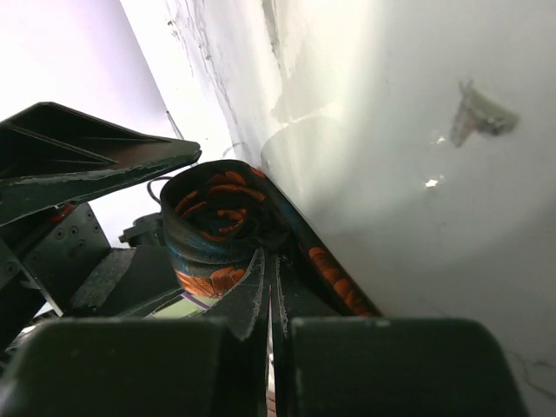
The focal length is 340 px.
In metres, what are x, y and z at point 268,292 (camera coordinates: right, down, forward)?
(-0.002, 0.024, 0.096)

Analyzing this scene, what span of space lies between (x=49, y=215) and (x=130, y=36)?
0.559 meters

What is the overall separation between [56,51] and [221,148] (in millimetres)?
537

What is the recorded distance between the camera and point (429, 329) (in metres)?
0.034

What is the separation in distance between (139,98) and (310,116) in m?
0.709

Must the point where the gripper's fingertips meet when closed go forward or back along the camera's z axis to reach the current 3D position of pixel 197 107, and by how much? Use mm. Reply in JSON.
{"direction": "forward", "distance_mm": 105}

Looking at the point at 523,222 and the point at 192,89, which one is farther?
the point at 192,89

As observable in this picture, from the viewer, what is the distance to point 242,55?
0.350ft

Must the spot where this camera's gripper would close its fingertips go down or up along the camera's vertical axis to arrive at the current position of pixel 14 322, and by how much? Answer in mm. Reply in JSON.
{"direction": "down", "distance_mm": 37}

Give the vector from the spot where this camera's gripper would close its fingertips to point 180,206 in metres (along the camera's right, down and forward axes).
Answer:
(-0.041, -0.022, 0.003)

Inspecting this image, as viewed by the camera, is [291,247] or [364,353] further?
[291,247]

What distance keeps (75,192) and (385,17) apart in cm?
13.2

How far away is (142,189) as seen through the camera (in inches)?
32.68

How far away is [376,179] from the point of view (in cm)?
6.7

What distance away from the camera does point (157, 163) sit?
5.72 inches

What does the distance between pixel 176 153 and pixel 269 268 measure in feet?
0.228

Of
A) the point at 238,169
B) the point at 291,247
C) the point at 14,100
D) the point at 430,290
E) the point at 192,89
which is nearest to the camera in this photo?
the point at 430,290

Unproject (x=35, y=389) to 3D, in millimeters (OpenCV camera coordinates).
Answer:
(-22, 16, 30)

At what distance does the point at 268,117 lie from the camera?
111 millimetres

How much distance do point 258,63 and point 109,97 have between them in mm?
678

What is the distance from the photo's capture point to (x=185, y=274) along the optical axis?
0.147 meters

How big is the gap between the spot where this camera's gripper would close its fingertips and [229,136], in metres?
0.077

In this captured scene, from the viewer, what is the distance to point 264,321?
2.95 inches

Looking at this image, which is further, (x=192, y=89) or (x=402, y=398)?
(x=192, y=89)

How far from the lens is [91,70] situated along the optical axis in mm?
621

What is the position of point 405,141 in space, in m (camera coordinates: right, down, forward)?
(0.020, -0.011, 0.054)

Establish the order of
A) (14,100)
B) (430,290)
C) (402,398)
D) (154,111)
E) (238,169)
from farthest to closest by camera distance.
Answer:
(154,111), (14,100), (238,169), (430,290), (402,398)
